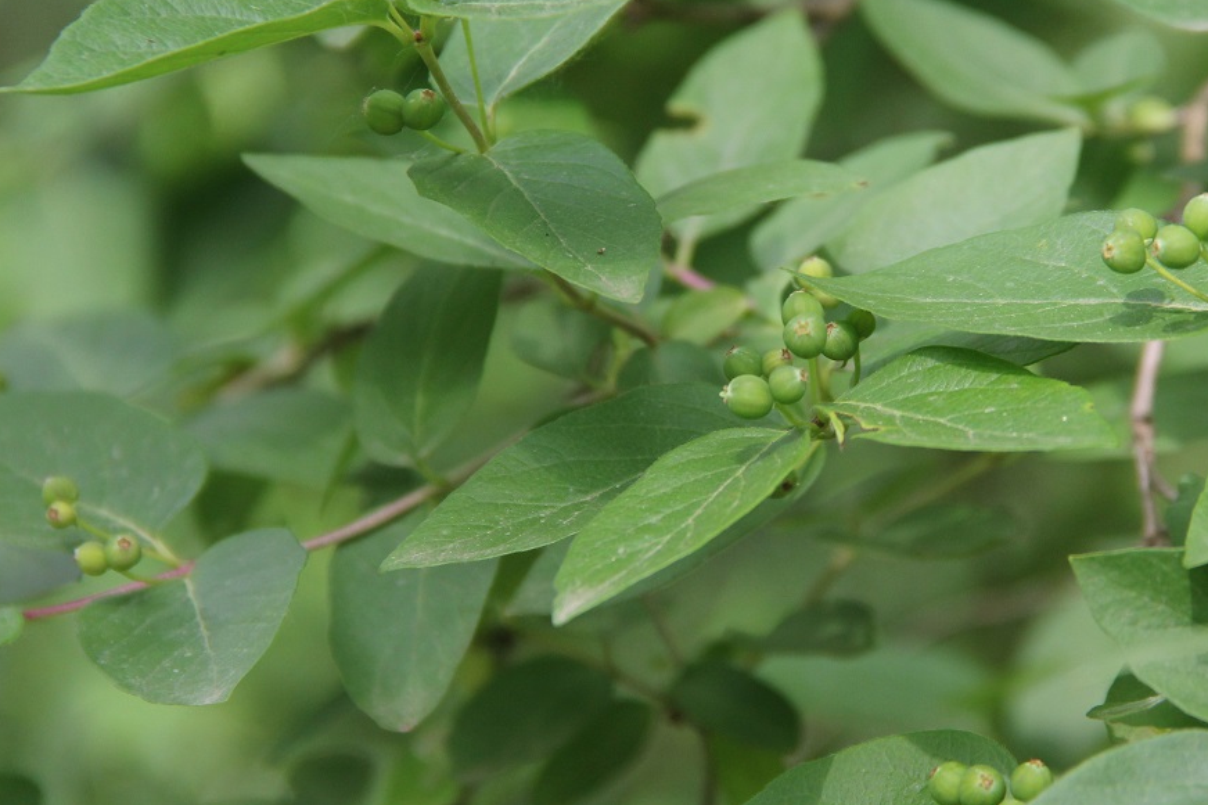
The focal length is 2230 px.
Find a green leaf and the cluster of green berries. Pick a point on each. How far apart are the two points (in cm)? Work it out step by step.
Green leaf: pixel (1039, 286), depth ≈ 26.5 cm
Cluster of green berries: pixel (797, 344), depth ≈ 26.9 cm
Difference across the image ≈ 3.0 cm
Depth difference = 26.9 - 26.5 = 0.4 cm
Distance = sqrt(difference across the image^2 + depth difference^2) = sqrt(3.0^2 + 0.4^2) = 3.0 cm
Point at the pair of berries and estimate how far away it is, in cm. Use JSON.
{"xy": [1167, 237], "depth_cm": 25.7}
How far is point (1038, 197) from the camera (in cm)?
31.1
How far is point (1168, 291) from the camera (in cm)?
26.6
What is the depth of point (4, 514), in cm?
31.8
